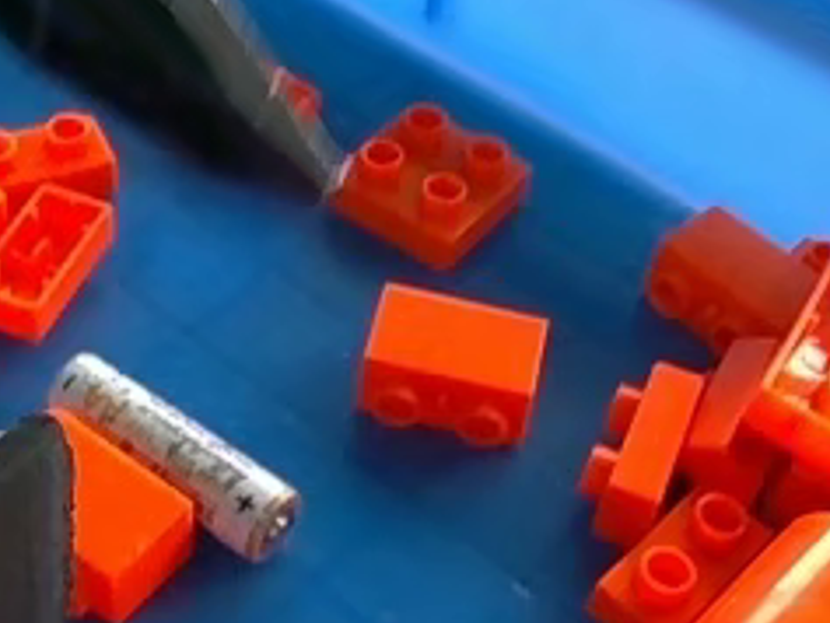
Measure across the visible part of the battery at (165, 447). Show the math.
Real size ≈ 4.6 cm
Endpoints: (64, 371), (286, 537)
Size in pixels = sqrt((286 - 64)^2 + (537 - 371)^2) = 277 px
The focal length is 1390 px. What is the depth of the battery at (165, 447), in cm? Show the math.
Distance = focal length * real size / size in pixels = 1390 * 4.6 / 277 = 23.1 cm
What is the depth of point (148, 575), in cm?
21.3
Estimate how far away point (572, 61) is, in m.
0.29
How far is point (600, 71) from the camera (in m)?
0.29
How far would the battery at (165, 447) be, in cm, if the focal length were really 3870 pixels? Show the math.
Distance = focal length * real size / size in pixels = 3870 * 4.6 / 277 = 64.3 cm
